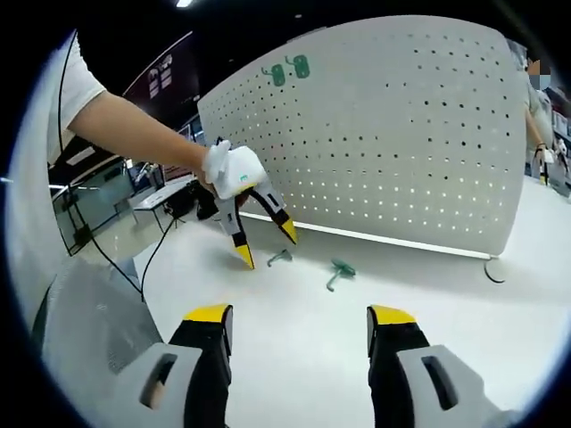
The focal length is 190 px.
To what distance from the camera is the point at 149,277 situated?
1.087 feet

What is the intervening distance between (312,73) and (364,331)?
0.366m

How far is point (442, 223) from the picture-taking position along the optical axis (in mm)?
229

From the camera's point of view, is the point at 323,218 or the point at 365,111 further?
the point at 323,218

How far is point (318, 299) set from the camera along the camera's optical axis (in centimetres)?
23.6

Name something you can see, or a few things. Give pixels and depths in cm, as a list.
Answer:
- plate [384,143]: 23.3 cm

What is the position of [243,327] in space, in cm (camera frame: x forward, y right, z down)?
(20.9, -6.9, 14.1)

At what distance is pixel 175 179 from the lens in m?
0.784

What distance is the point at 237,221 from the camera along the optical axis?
296 mm

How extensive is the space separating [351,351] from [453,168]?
264 millimetres

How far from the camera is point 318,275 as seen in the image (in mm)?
277

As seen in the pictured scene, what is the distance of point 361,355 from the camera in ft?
0.494

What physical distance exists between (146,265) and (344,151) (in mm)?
542

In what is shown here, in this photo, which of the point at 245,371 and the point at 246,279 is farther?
the point at 246,279

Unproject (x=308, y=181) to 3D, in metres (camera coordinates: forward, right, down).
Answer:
(0.348, 0.022, -0.071)

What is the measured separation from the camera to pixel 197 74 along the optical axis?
0.462 m

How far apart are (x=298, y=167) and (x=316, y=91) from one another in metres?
0.145
